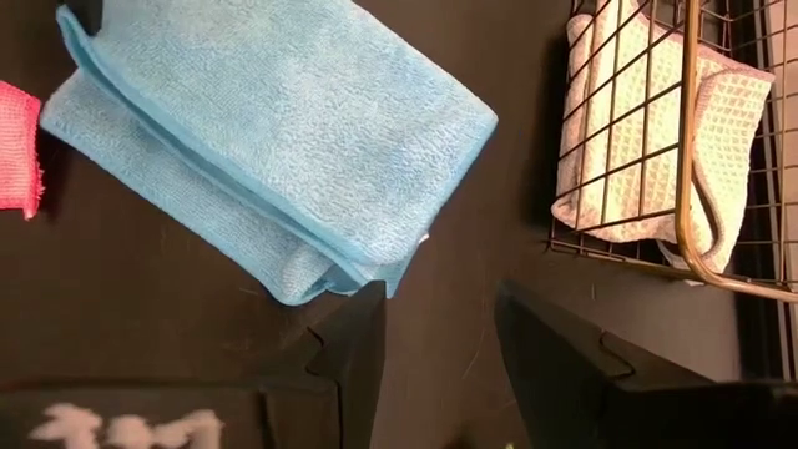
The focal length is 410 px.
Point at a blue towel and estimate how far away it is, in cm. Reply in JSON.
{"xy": [258, 107], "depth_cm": 21.9}
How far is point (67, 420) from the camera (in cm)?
3.6
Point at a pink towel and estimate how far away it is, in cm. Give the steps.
Location: (20, 173)
Edge pixels: (21, 91), (21, 208)
Span in the image = 208 - 91 = 117 px
Real span: about 5.4 cm
Distance from the camera = focal length * real span / span in the image = 410 * 5.4 / 117 = 18.9 cm
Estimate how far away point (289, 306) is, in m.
0.224
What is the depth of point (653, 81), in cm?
29.7
